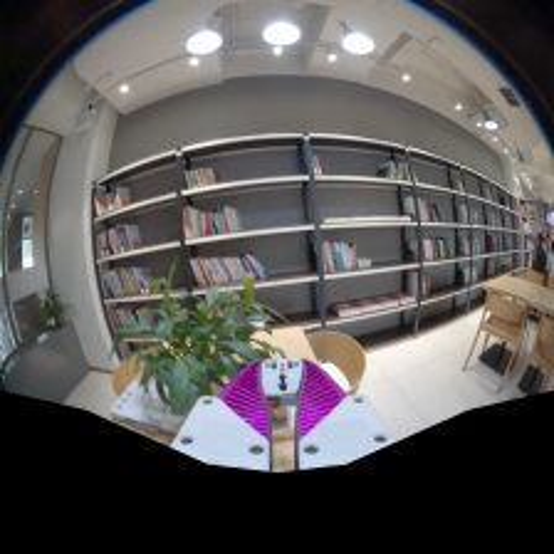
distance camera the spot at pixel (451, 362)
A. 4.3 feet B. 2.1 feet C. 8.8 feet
A
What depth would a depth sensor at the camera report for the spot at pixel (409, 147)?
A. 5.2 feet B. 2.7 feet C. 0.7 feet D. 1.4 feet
A
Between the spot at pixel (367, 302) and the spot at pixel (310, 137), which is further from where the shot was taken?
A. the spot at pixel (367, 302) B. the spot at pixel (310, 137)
A
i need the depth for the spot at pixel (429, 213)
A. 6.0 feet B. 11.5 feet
A
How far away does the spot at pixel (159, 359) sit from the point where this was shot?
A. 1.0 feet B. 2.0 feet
A
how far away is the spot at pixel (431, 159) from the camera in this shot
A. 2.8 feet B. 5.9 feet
B
